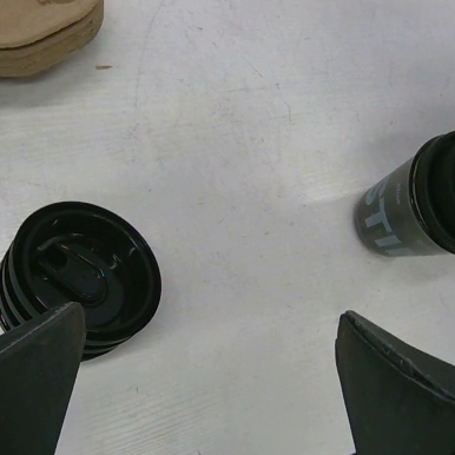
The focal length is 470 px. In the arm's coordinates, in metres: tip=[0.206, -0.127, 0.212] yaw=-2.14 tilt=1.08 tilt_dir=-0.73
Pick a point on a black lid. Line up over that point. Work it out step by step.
Black lid: pixel (73, 252)
Going straight down, the gripper lands at: (138, 332)
Offset right in the image ~ -0.047 m
Offset up in the image ~ 0.045 m
Image right, in the arm's axes = (cos(yaw), sin(yaw)) = (cos(-2.14), sin(-2.14)) = (-0.539, -0.842)
Image up, in the arm's axes = (-sin(yaw), cos(yaw)) = (0.842, -0.539)
Move = offset right * image right + offset up * image up = -0.047 * (-0.539, -0.842) + 0.045 * (0.842, -0.539) = (0.063, 0.015) m
New position = tip + move = (0.206, -0.127) + (0.063, 0.015) = (0.269, -0.112) m
Distance to move = sqrt(0.063**2 + 0.015**2) = 0.065 m
Lined up to begin with (within 0.02 m)? 0.065 >= 0.02, so no
